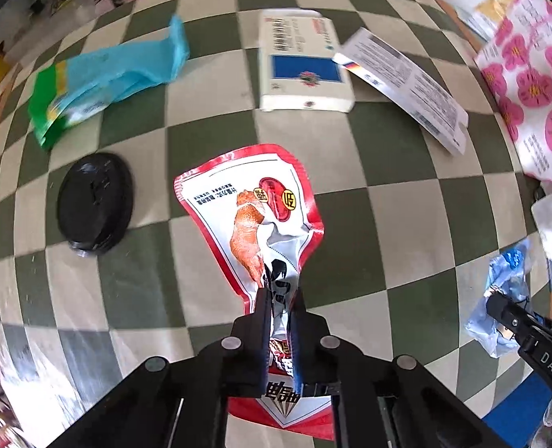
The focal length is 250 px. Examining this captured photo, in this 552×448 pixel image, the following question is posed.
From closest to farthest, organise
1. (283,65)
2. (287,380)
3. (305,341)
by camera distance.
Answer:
1. (305,341)
2. (287,380)
3. (283,65)

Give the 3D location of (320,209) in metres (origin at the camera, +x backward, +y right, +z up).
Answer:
(-0.184, 0.034, 0.011)

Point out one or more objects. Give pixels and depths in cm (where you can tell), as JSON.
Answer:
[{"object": "black round lid", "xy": [94, 202], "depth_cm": 17.5}, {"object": "checkered tablecloth", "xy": [396, 206], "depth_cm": 18.6}, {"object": "pink flowered bag", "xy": [537, 77]}, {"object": "flat printed carton", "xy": [404, 81], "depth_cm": 20.0}]

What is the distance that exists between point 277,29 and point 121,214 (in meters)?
0.238

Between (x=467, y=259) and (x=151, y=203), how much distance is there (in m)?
0.288

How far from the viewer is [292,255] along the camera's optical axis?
0.115 metres

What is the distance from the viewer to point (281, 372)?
0.357 ft

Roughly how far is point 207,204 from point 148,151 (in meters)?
0.112

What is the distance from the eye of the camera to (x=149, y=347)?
163mm

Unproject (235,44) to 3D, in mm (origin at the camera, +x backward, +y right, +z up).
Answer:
(-206, -42, 187)

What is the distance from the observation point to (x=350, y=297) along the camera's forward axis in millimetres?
175

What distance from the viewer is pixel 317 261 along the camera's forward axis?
179 millimetres

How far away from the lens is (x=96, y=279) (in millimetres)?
169

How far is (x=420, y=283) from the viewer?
7.04 inches

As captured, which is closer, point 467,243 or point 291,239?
point 291,239

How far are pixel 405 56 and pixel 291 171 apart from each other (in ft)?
0.823

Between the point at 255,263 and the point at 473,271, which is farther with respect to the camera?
the point at 473,271

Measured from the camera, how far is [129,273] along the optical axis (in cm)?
17.1
